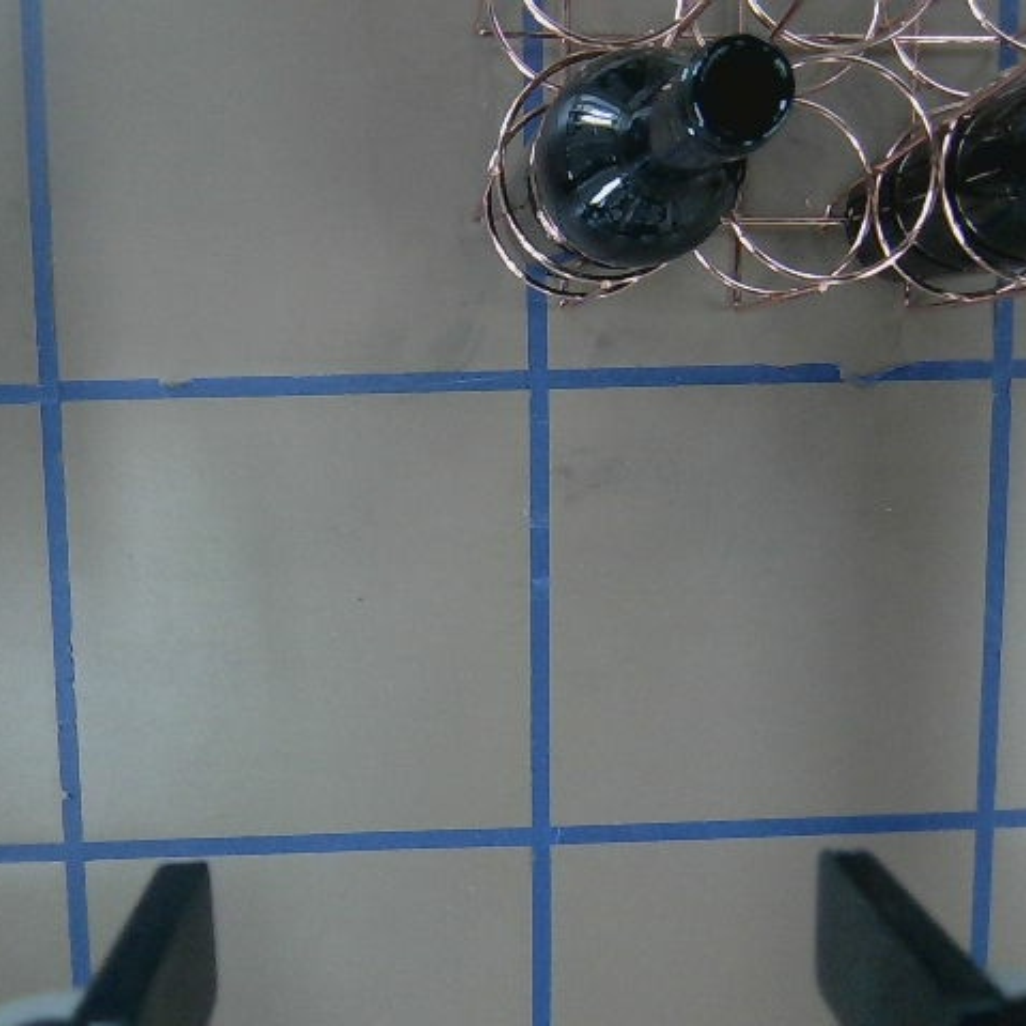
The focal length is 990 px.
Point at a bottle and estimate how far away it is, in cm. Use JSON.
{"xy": [640, 148], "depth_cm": 30.3}
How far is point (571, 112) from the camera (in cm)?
32.7
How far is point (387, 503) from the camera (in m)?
0.51
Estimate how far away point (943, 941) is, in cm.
11.8
